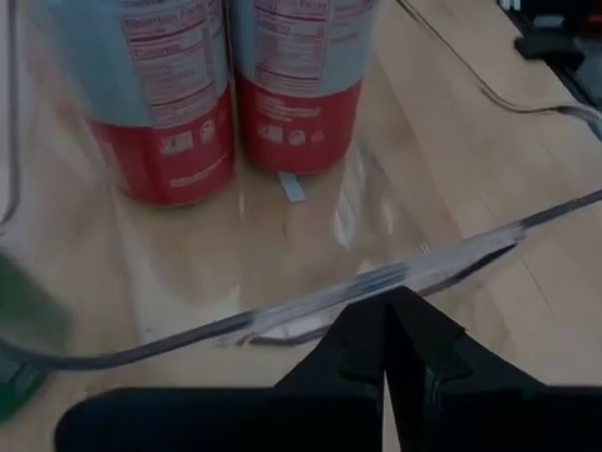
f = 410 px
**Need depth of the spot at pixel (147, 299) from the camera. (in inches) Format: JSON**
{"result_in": 7.6}

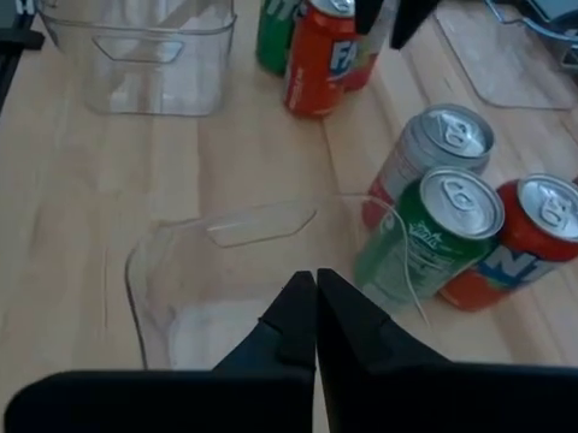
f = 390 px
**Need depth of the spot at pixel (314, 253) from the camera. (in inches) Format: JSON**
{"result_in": 13.8}

